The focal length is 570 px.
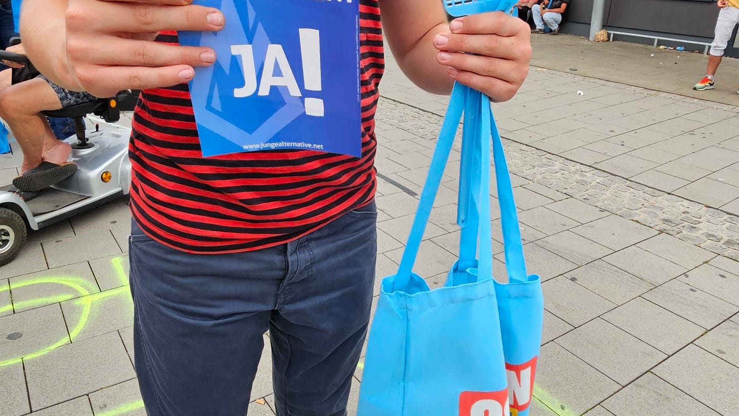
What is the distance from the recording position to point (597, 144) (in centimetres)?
528

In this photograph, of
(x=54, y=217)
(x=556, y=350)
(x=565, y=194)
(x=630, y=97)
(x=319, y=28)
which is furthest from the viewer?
(x=630, y=97)

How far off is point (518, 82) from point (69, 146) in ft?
11.3

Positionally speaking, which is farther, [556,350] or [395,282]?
[556,350]

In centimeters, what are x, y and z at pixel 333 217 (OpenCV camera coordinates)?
(-7, 2, 110)

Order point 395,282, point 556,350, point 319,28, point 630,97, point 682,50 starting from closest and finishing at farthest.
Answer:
point 319,28 → point 395,282 → point 556,350 → point 630,97 → point 682,50

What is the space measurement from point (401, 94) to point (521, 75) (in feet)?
21.2

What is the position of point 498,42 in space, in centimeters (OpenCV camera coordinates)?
(21, -26, 92)

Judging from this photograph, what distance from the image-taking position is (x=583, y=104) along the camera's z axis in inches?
262

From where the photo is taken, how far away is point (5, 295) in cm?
285

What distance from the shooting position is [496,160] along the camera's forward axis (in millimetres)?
1062

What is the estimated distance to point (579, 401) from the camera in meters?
2.29

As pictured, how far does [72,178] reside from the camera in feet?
11.8

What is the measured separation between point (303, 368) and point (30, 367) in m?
1.75

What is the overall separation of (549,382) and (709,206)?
2.41 metres

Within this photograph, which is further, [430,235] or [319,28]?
[430,235]

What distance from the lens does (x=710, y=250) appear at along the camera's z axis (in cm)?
343

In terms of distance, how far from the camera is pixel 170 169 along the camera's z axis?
97 cm

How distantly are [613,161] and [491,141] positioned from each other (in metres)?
4.14

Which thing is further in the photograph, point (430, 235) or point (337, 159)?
point (430, 235)

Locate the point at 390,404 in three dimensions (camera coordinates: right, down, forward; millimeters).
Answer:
(38, 356, 1043)

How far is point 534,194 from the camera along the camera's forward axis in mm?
4211

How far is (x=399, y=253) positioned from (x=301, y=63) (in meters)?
2.57
